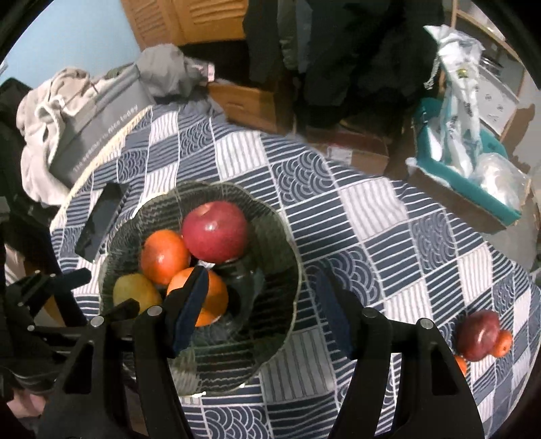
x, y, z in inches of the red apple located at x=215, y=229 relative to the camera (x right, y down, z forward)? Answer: (-1.8, 0.4, 8.0)
